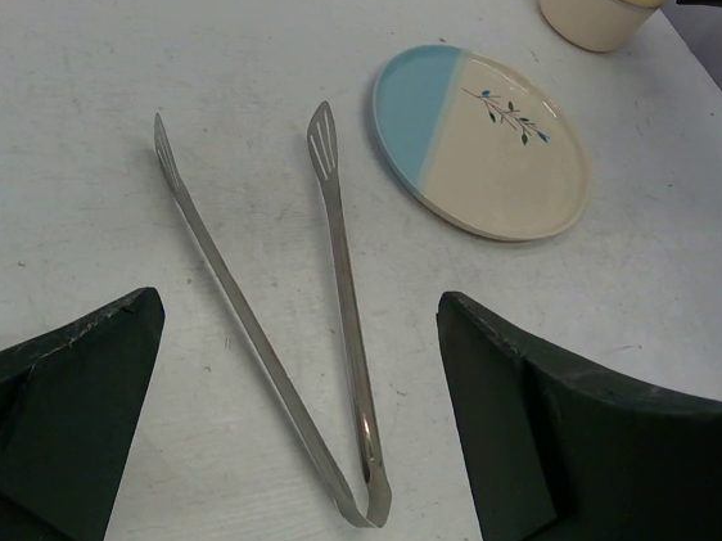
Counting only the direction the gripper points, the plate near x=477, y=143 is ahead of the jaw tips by 26.2 cm.
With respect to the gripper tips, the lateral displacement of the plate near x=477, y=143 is 14.3 cm to the right.
